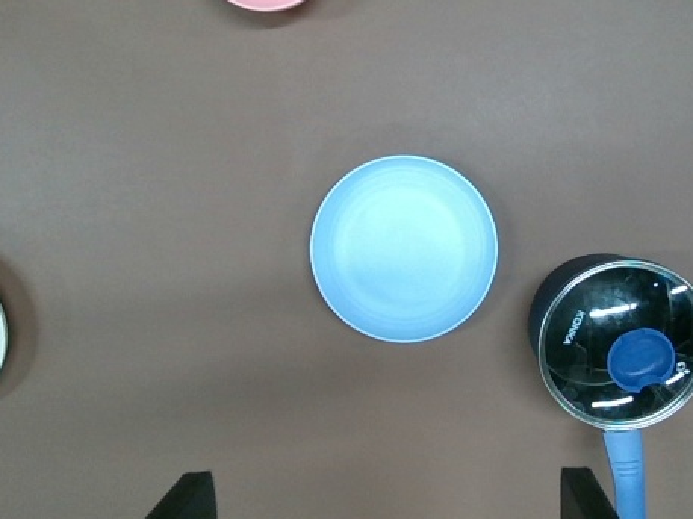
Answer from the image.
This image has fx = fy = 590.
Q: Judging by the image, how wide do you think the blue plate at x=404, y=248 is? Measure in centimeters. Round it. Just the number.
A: 20
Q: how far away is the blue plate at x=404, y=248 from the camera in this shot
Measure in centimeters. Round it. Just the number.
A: 65
